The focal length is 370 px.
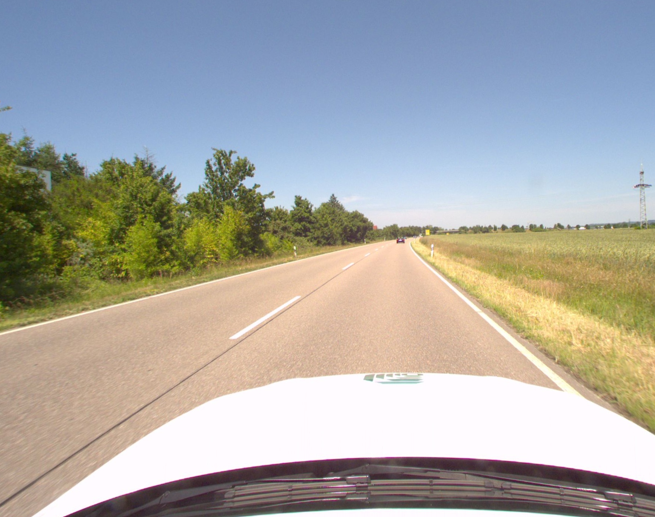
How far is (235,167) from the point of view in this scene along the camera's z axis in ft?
92.9

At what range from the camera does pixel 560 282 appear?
9066 mm

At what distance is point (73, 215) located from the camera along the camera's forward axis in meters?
20.5

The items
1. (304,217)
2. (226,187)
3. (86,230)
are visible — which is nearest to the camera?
(86,230)

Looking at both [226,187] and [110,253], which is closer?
[110,253]

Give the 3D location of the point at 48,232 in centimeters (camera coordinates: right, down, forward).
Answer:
(-1349, -138, 2072)

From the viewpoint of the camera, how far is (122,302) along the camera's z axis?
1011 centimetres

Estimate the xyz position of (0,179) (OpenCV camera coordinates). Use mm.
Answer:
(-8133, -2036, 10748)

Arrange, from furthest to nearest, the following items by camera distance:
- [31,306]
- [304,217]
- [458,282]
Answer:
[304,217]
[31,306]
[458,282]

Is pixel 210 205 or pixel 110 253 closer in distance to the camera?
pixel 110 253

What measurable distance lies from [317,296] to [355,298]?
1.05 m

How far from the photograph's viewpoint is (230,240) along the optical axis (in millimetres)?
25243

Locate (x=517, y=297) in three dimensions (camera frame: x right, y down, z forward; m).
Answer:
(4.63, 0.96, 8.34)

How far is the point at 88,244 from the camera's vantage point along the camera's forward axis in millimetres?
18558

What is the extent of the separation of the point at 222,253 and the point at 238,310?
1774 centimetres

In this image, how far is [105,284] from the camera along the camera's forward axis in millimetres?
14953

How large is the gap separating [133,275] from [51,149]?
31543 mm

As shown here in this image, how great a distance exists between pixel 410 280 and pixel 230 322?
6925mm

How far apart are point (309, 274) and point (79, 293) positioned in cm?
748

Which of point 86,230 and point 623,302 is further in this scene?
point 86,230

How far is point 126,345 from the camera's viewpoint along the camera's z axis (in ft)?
19.1

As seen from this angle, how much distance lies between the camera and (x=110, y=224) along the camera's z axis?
17.7m

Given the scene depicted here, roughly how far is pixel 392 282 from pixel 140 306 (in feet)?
22.8
